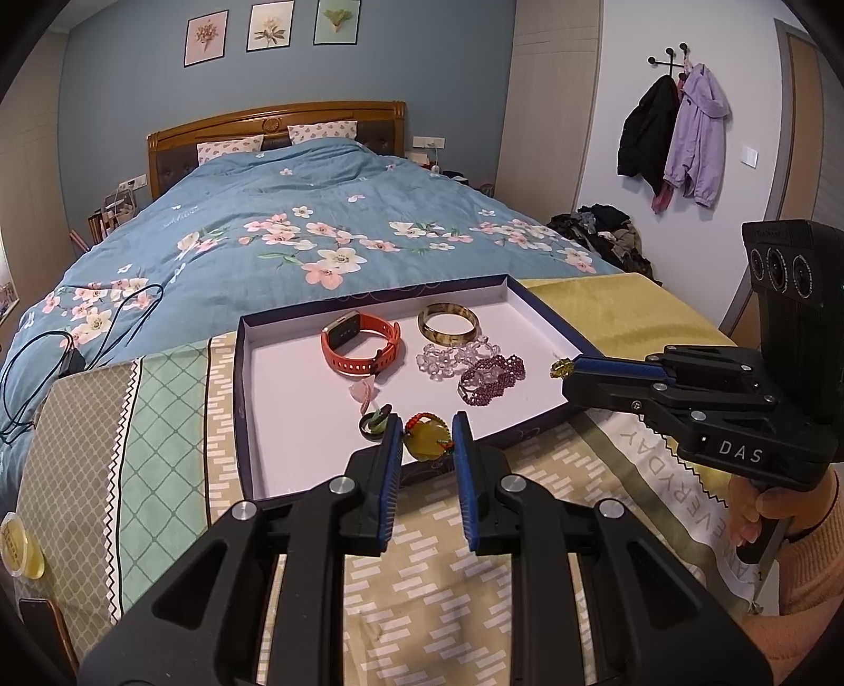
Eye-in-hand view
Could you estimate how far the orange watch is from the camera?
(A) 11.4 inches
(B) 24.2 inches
(A) 11.4 inches
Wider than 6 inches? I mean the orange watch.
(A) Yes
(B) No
(B) No
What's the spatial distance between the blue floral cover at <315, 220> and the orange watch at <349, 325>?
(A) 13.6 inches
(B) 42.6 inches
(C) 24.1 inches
(C) 24.1 inches
